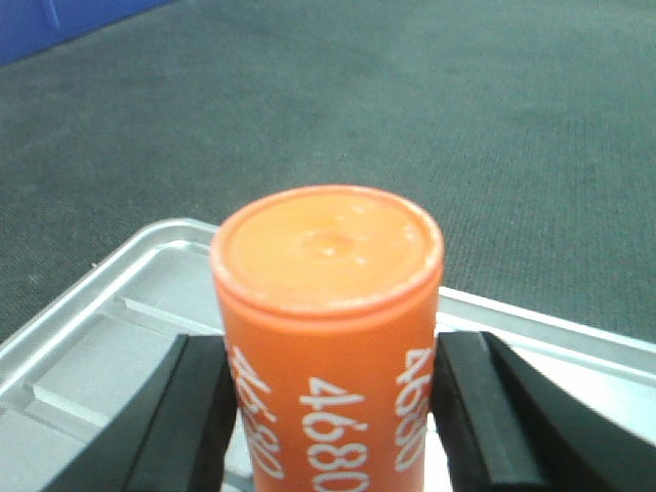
Query: Please determine how far apart the spot at pixel x=544, y=74 and the capacitor at x=328, y=309 are.
Result: Roughly 39.0 cm.
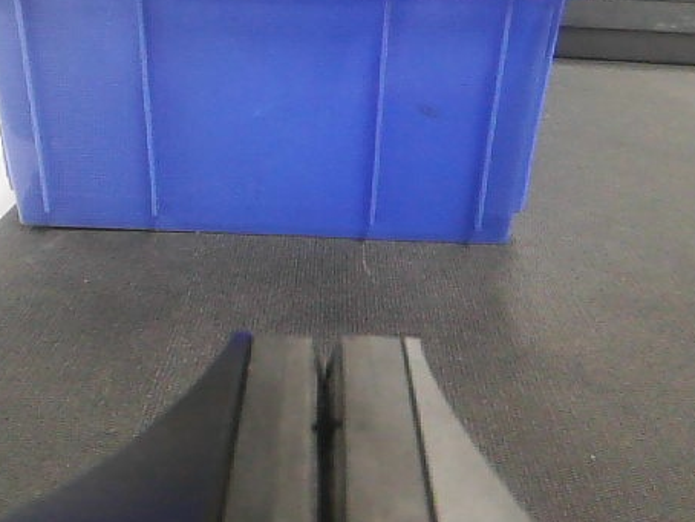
Query: Please determine how far apart the blue bin at x=267, y=92 and the spot at pixel x=153, y=14 are.
Result: Roughly 7.5 cm.
